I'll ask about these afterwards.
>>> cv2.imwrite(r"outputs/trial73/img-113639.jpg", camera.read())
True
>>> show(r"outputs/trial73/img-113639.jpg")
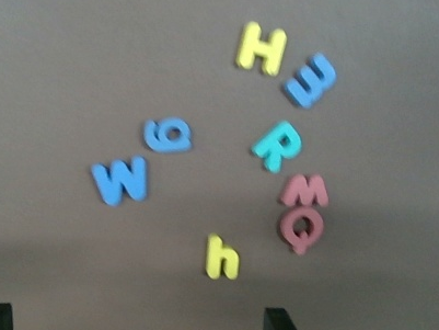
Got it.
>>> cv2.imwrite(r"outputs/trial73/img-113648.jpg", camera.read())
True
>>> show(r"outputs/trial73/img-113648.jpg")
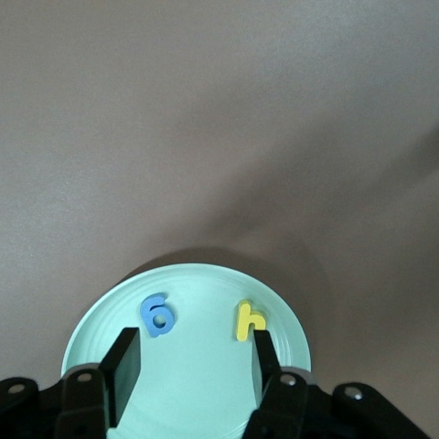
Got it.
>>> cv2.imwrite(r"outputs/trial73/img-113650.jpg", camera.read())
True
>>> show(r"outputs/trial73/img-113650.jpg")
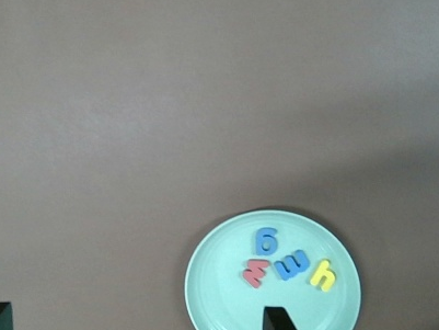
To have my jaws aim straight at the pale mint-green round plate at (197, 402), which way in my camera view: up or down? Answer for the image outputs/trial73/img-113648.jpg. down
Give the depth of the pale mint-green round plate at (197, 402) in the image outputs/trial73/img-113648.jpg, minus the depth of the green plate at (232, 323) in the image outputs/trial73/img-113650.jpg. -214 mm
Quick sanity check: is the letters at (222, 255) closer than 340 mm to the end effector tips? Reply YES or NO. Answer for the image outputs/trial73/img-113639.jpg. YES
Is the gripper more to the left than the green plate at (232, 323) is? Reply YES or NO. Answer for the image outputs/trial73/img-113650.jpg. YES
